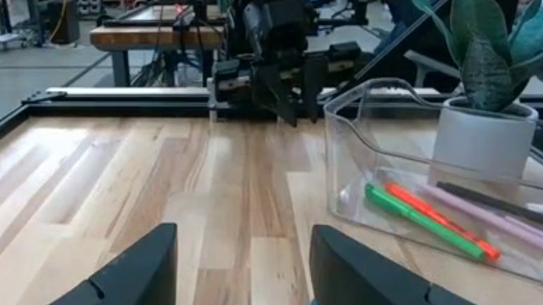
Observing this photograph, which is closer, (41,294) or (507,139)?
(41,294)

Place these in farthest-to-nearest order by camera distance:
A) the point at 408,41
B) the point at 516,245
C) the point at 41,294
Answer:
the point at 408,41
the point at 516,245
the point at 41,294

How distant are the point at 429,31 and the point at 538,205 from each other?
30.9 cm

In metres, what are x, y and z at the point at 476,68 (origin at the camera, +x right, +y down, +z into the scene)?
(0.219, -0.091, 0.529)

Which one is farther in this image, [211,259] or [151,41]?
[151,41]

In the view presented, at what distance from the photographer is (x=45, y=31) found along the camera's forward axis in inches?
200.43

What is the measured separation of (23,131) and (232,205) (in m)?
0.395

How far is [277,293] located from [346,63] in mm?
344

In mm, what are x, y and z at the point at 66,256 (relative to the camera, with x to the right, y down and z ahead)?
(-181, 92, 380)

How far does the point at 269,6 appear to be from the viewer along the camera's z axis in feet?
1.812

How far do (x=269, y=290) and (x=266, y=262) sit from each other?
0.120 ft

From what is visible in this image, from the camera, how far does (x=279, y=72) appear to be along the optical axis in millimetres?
578

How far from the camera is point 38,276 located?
351mm

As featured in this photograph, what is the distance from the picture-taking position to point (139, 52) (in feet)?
7.315

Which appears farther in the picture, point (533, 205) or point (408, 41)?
point (408, 41)

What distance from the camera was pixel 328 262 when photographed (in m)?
0.094

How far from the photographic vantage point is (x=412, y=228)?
451mm

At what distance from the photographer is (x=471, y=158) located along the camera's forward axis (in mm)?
562

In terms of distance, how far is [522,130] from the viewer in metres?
0.545

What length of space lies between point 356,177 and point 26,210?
1.131 ft

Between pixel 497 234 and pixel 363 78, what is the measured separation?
1.153 ft

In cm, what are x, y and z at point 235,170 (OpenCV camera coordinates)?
(-4.5, 2.3, 56.1)

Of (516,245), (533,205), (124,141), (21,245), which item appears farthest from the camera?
(124,141)
